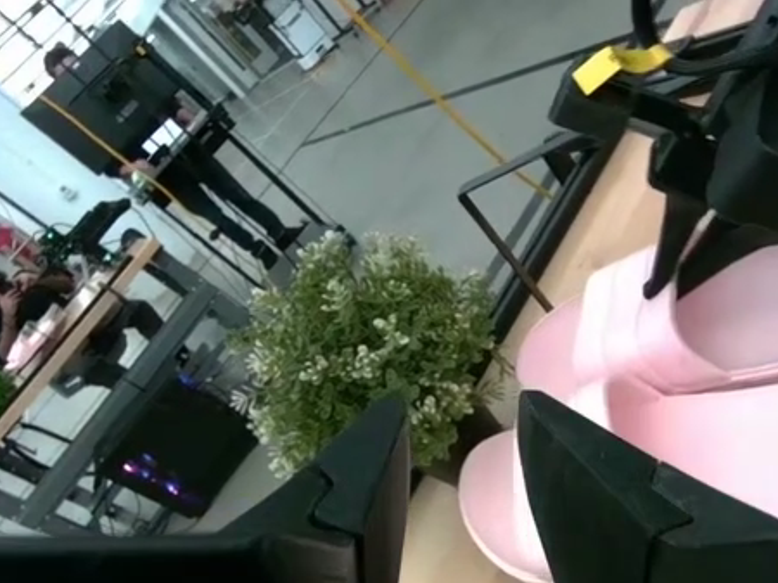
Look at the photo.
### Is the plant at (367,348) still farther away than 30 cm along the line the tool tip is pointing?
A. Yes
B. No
B.

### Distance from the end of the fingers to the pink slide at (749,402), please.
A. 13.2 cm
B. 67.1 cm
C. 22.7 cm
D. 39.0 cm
C.

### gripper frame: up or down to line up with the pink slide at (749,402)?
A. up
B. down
B.

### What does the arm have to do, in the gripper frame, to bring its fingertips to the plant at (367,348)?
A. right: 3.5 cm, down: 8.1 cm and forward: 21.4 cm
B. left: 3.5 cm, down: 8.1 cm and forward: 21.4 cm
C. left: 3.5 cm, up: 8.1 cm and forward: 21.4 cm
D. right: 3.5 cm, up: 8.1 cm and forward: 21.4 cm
B.

